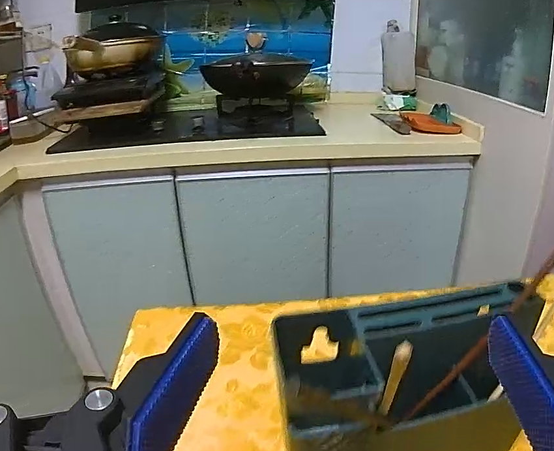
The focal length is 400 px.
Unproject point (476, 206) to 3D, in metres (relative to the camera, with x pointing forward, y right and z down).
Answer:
(0.960, 0.518, -0.049)

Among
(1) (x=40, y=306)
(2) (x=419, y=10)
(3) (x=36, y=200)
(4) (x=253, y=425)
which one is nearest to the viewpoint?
(4) (x=253, y=425)

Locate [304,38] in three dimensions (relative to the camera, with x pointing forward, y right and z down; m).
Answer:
(1.291, 0.077, -0.648)

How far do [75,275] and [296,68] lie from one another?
811mm

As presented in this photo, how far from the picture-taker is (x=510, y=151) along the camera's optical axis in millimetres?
788

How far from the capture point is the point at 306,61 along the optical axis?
3.378 ft

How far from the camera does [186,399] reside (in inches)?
3.86

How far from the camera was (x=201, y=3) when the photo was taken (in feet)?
3.974

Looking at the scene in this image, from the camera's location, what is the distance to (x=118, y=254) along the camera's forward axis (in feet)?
3.196

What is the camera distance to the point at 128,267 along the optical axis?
0.995 m

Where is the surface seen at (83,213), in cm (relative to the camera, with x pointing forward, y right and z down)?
(92.0, -48.5, -2.6)

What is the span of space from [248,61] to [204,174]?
0.303m

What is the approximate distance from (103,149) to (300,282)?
0.611m

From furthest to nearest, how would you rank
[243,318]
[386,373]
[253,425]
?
[243,318], [253,425], [386,373]

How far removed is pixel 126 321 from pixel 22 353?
331 millimetres

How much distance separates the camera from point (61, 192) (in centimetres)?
89.2

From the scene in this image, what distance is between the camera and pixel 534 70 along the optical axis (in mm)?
670

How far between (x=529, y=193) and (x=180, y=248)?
2.696ft

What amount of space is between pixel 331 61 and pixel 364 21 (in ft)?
0.627

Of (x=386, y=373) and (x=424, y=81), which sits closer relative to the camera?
(x=386, y=373)

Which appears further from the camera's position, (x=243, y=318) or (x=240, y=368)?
(x=243, y=318)

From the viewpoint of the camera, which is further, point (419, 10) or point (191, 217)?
point (419, 10)

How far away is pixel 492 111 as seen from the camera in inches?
33.34
